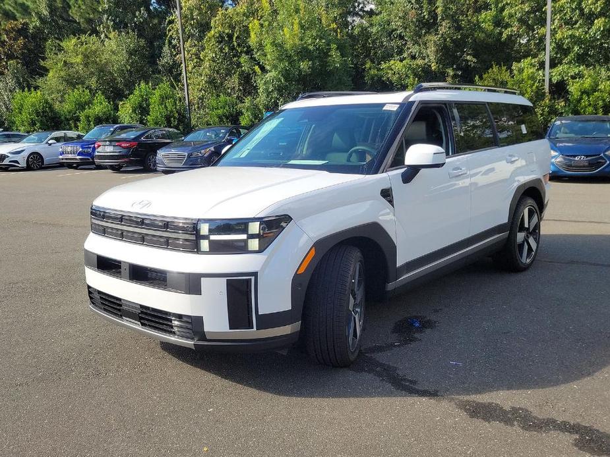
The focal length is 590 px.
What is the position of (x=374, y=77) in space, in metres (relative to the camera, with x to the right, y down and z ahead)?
(3.67, -8.03, 31.09)

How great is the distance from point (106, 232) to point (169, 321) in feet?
2.79

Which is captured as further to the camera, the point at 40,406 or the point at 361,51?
the point at 361,51

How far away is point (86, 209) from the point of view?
1145cm

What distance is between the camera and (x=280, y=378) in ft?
12.3

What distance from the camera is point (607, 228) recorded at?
27.6 ft

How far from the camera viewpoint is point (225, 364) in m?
3.95

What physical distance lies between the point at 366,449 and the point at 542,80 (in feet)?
82.3

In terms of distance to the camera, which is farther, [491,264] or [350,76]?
[350,76]

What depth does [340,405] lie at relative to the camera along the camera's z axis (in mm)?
3385

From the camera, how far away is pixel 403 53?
1222 inches

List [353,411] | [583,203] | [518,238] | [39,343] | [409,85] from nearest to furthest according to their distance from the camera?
1. [353,411]
2. [39,343]
3. [518,238]
4. [583,203]
5. [409,85]

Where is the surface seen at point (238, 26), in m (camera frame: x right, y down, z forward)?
(-3.55, -10.77, 31.22)

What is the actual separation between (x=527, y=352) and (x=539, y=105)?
65.3ft

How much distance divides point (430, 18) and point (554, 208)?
20.5m

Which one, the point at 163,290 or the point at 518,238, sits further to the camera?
the point at 518,238

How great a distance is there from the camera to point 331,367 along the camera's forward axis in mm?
3850

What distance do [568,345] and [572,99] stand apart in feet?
66.8

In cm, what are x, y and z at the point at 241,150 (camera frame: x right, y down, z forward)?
(-55, -68, 513)

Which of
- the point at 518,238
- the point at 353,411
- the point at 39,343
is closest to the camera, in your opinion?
the point at 353,411

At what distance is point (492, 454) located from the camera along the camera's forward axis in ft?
9.41

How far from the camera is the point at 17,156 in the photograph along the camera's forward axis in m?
22.3

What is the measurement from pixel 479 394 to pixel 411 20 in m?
27.5
